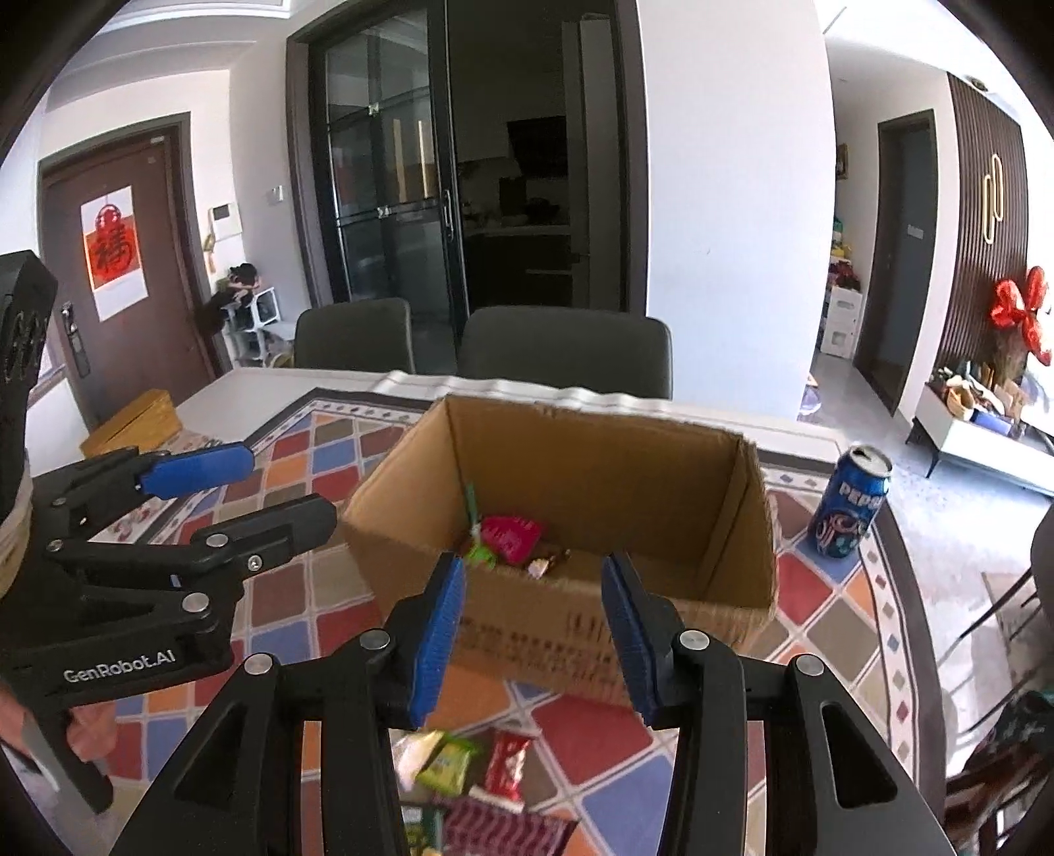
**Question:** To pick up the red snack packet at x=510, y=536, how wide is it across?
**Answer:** 5 cm

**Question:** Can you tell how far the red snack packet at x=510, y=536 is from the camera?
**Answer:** 34 cm

